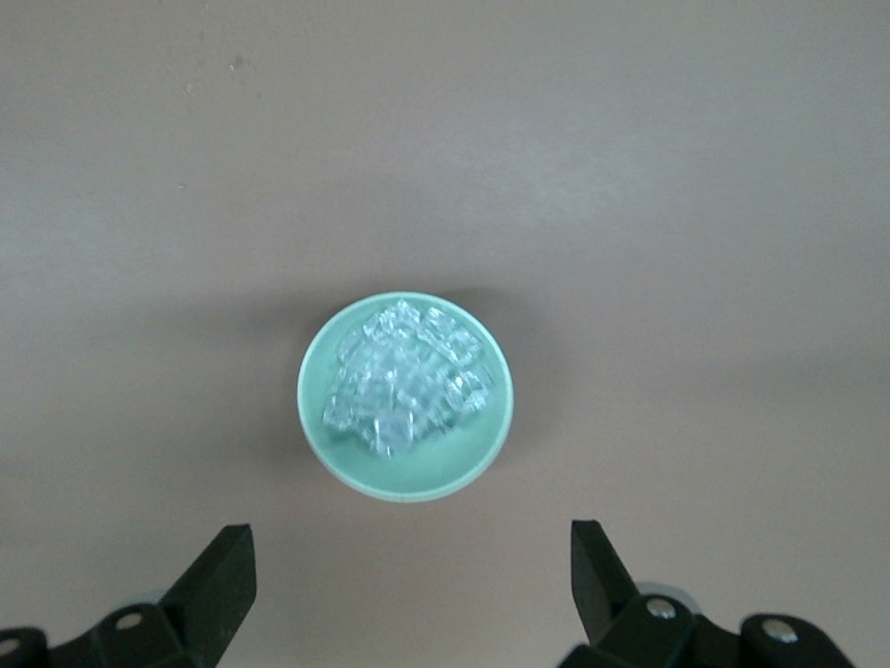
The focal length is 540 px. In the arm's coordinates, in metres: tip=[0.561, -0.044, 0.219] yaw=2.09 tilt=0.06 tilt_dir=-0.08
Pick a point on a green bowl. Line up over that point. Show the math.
Green bowl: pixel (442, 462)
Spot straight below the gripper: (438, 377)
Offset right in the picture ≈ 0.003 m
Offset up in the picture ≈ -0.057 m
Picture right, in the arm's axes = (cos(yaw), sin(yaw)) = (cos(2.09), sin(2.09)) = (-0.496, 0.868)
Picture up, in the arm's axes = (-sin(yaw), cos(yaw)) = (-0.868, -0.496)
Move = offset right × picture right + offset up × picture up = 0.003 × (-0.496, 0.868) + (-0.057) × (-0.868, -0.496) = (0.048, 0.031) m
New position = tip + move = (0.561, -0.044) + (0.048, 0.031) = (0.609, -0.013) m
Distance to move = √(0.048² + 0.031²) = 0.057 m
Lined up already (within 0.02 m)? 0.057 ≥ 0.02, so no
